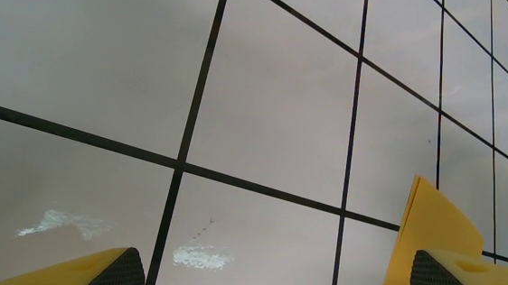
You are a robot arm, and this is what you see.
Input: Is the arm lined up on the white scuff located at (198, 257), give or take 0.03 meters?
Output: No.
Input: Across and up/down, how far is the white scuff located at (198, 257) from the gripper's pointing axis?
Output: It's 1.2 inches to the left and 1.4 inches down in the gripper's frame.
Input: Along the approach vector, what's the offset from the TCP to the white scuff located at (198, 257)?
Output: The white scuff located at (198, 257): 1.5 inches.
